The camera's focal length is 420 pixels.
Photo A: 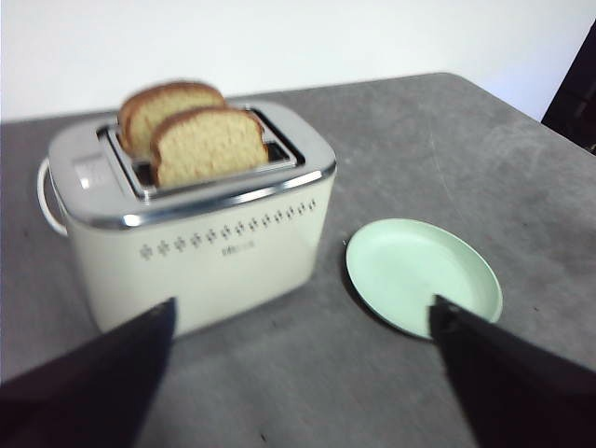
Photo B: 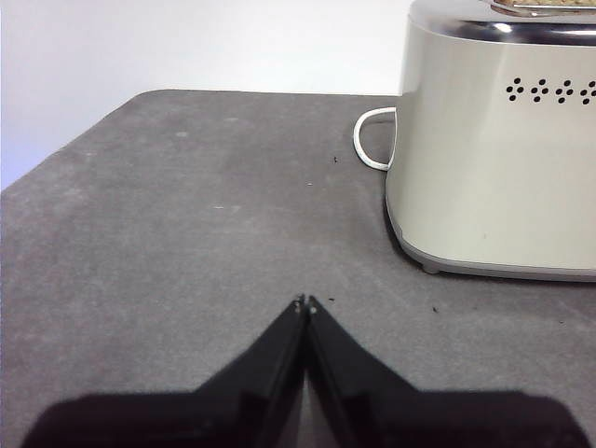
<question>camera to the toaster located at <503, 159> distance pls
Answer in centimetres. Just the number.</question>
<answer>26.0</answer>
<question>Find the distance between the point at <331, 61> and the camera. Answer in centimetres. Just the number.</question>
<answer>72.1</answer>
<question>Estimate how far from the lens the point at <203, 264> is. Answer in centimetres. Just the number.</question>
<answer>34.1</answer>
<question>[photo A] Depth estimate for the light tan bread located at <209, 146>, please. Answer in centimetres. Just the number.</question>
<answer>36.0</answer>
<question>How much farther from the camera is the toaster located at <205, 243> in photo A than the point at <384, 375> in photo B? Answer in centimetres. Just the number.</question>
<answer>27.9</answer>
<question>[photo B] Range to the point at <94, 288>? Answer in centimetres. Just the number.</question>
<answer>31.7</answer>
